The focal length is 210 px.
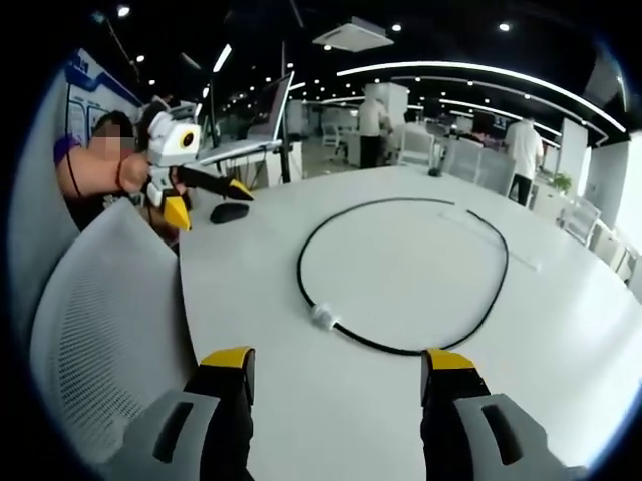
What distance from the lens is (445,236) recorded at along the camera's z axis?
16.06 inches

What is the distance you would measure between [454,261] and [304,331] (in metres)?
0.286

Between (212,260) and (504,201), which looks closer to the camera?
(212,260)

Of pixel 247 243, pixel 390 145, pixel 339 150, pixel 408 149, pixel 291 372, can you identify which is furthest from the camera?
pixel 339 150

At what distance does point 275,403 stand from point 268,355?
56mm

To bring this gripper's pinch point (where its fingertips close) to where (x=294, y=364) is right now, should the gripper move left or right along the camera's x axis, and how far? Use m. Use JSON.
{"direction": "left", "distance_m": 0.039}

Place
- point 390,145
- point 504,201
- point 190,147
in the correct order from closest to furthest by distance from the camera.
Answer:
point 190,147 < point 504,201 < point 390,145

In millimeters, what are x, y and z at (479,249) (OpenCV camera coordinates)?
(318, -1, 370)

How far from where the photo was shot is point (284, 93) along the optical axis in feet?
1.725

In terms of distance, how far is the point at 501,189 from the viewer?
809mm

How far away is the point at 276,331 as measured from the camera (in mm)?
225

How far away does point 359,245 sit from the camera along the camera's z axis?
14.80 inches

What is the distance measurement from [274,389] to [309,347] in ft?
0.200

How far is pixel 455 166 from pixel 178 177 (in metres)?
1.268

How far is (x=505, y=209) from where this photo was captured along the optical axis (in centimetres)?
59.2

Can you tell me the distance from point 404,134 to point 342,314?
310.3cm

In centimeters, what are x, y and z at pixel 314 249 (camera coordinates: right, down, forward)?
(-2.6, 0.0, 36.5)

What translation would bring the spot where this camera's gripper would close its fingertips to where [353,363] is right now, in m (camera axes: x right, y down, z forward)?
(0.020, 0.054, 0.068)

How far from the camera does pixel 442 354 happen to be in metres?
0.087

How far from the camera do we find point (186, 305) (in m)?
0.246

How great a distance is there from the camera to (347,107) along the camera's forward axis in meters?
4.555

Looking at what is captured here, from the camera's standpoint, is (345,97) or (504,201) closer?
(504,201)

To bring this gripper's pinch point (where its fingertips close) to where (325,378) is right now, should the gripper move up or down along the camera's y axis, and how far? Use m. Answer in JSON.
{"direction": "down", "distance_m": 0.063}

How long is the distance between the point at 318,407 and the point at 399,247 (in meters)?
0.297

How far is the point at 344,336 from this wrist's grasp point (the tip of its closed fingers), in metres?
0.103

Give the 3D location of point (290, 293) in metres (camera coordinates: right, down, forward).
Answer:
(-0.052, 0.059, 0.277)

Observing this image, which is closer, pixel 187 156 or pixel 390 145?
pixel 187 156
